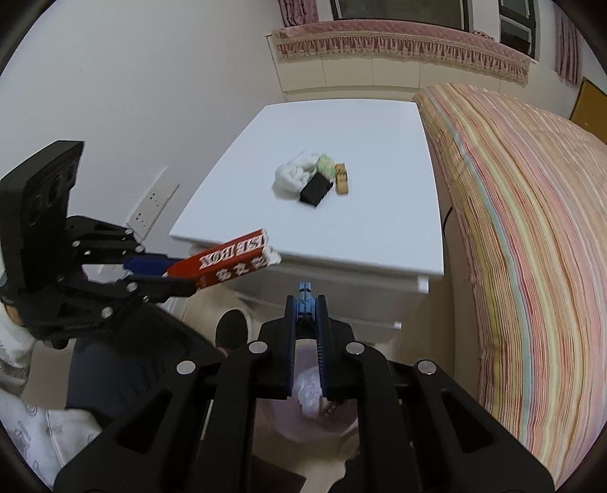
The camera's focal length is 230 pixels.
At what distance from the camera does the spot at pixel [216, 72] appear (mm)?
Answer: 775 mm
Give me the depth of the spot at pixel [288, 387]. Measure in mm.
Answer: 67 mm
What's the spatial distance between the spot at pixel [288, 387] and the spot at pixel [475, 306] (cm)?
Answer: 39.0 cm
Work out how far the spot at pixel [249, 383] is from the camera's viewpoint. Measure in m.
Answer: 0.063 m
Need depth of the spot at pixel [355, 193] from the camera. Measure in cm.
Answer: 26.5 cm
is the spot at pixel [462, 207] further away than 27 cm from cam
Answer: yes
